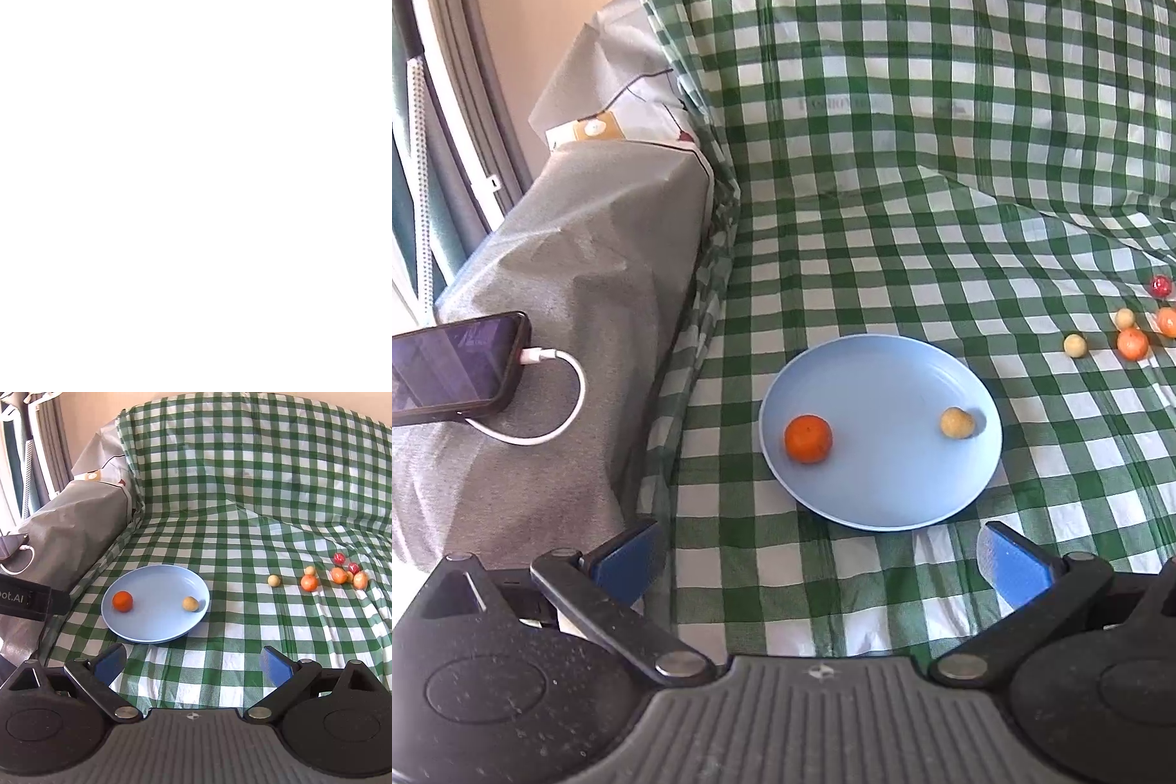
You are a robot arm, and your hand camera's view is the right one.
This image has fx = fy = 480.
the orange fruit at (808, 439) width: 3.9 centimeters
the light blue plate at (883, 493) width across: 19.9 centimeters
